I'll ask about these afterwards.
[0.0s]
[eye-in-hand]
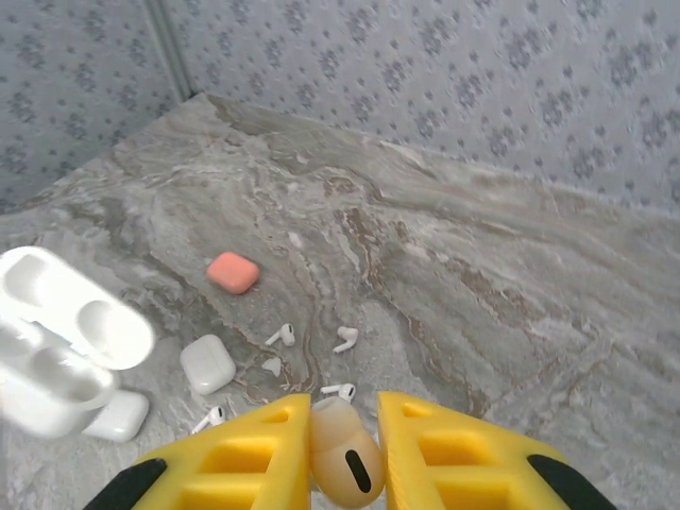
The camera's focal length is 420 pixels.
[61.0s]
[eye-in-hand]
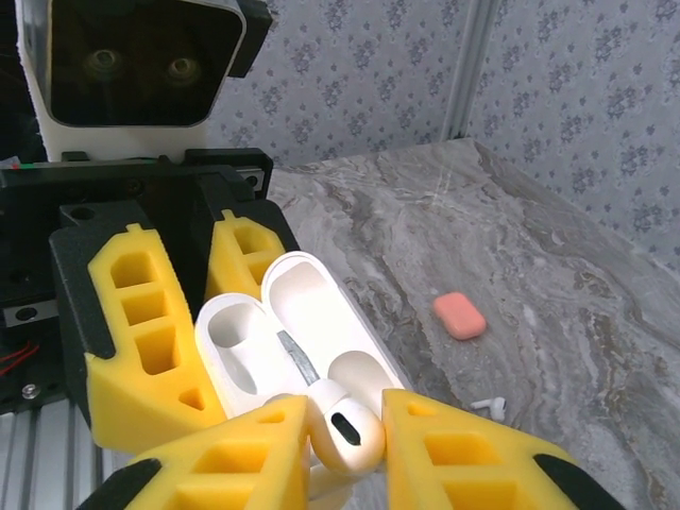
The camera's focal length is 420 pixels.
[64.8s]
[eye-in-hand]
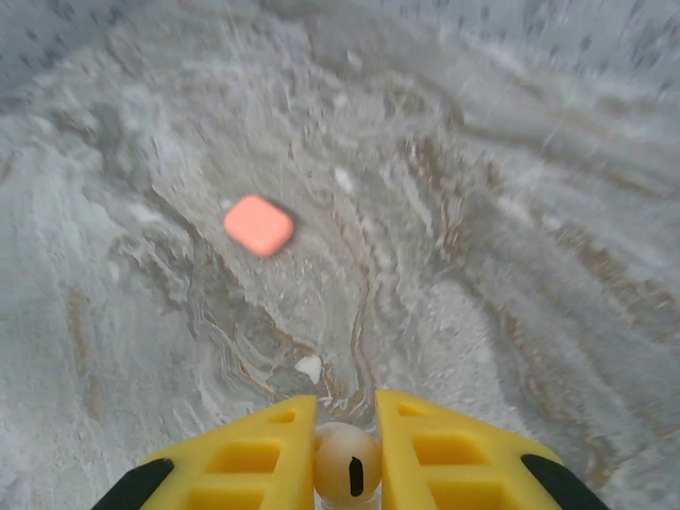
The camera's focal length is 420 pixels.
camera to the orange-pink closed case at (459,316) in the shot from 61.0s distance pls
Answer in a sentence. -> Relative to the camera, the orange-pink closed case at (459,316) in the shot from 61.0s sits at a depth of 0.455 meters.
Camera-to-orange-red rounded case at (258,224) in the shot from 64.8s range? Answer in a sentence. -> The camera is separated from the orange-red rounded case at (258,224) in the shot from 64.8s by 0.355 meters.
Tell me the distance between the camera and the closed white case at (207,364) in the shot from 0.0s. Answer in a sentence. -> Measured from the camera, the closed white case at (207,364) in the shot from 0.0s is 0.404 meters away.
